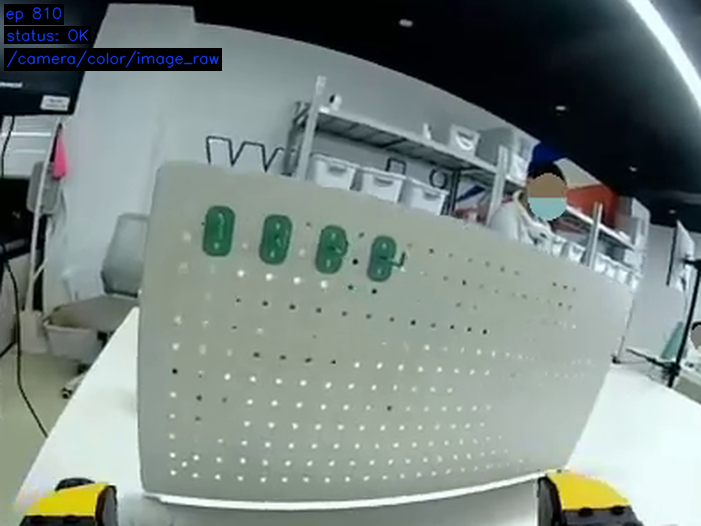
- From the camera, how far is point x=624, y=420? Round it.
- 0.8 m.
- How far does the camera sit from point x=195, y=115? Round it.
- 2.4 m.
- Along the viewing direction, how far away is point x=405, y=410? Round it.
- 0.4 m.
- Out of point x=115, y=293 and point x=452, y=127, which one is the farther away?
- Point x=452, y=127.
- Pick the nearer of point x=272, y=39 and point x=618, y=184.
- Point x=272, y=39.
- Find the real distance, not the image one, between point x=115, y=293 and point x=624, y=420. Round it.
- 2.5 m.
